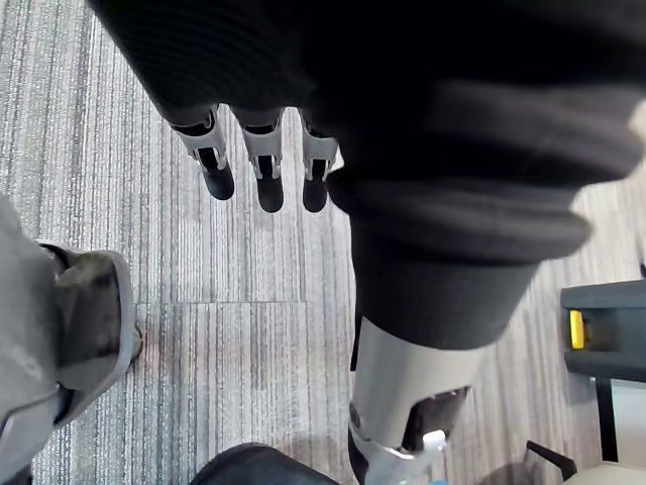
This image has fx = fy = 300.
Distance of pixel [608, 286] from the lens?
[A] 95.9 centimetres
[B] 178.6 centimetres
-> A
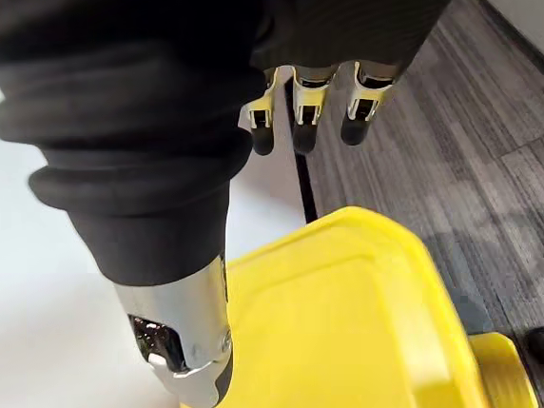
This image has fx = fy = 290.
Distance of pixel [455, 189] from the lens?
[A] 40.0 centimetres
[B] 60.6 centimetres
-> B
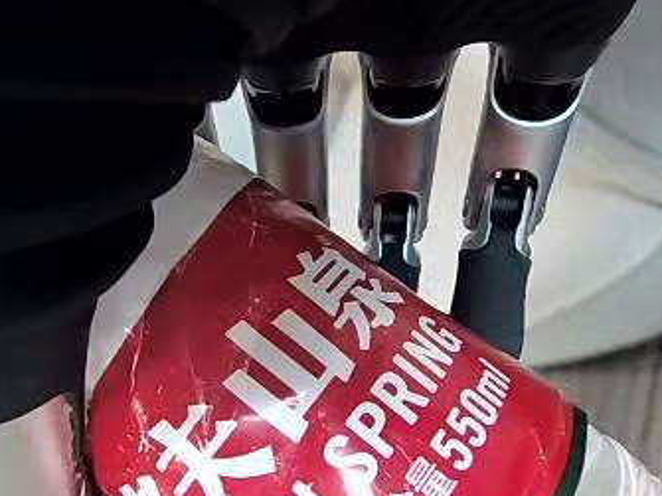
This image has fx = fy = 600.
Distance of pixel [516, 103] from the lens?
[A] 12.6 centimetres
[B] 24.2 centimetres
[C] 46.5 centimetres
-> A
